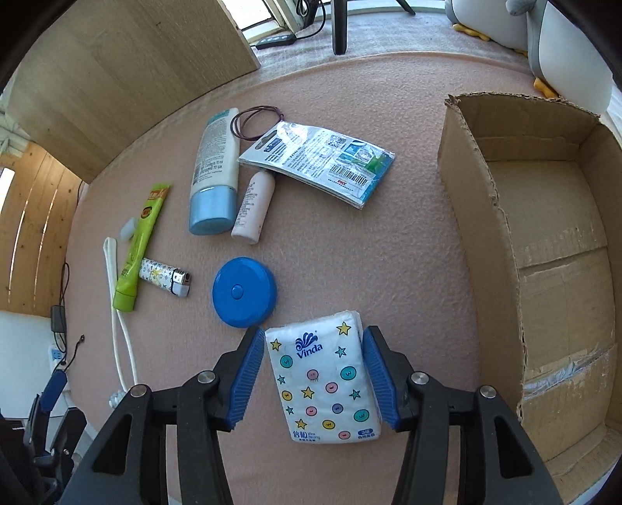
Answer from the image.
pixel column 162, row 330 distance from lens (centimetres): 19.8
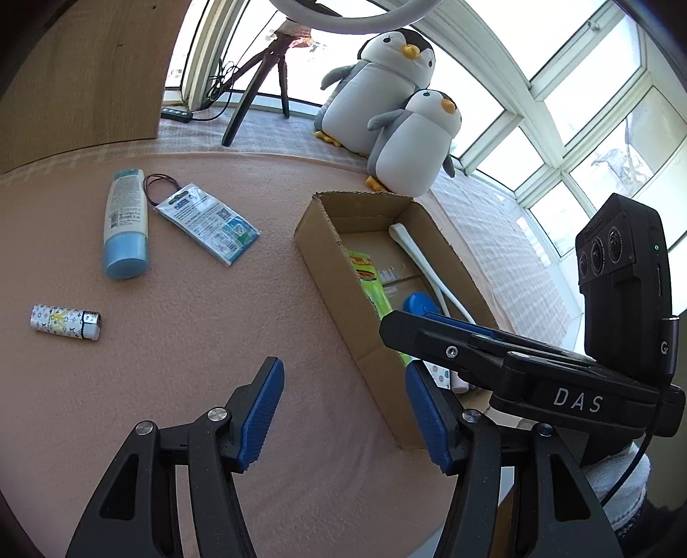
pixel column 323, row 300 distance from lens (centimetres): 26.2
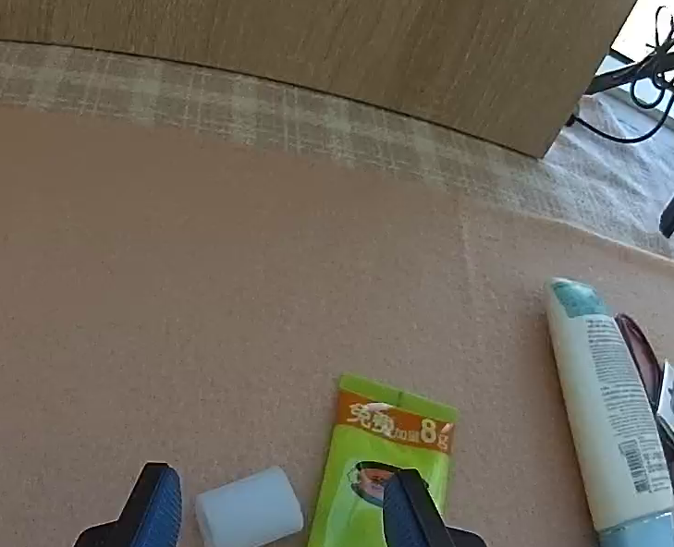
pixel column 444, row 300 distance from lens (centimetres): 24.0
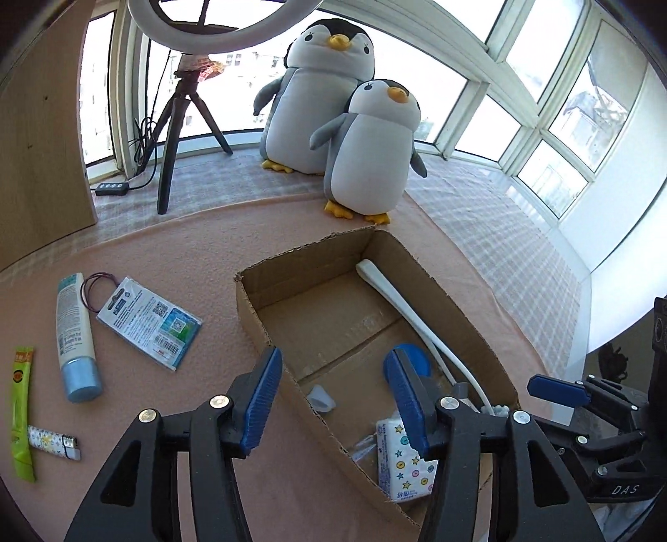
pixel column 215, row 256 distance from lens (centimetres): 26.7
